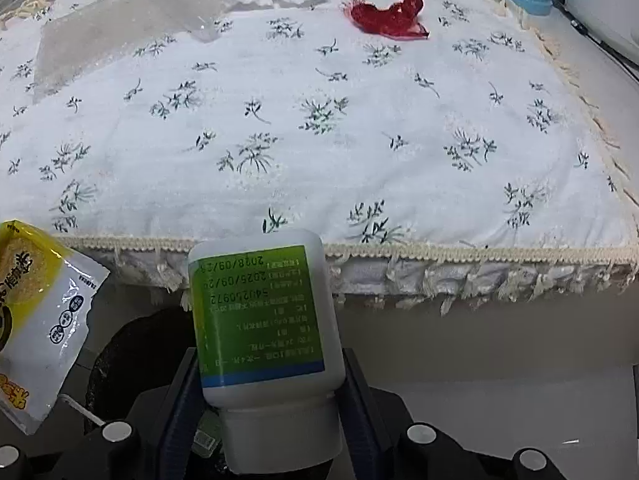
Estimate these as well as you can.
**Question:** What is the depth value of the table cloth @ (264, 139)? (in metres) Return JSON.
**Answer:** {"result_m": 0.258}

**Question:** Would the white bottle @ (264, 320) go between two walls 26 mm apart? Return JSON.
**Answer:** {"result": false}

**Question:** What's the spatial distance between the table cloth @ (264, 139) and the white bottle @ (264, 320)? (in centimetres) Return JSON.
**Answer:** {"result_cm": 18.7}

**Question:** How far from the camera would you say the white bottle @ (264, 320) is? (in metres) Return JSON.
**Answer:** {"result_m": 0.101}

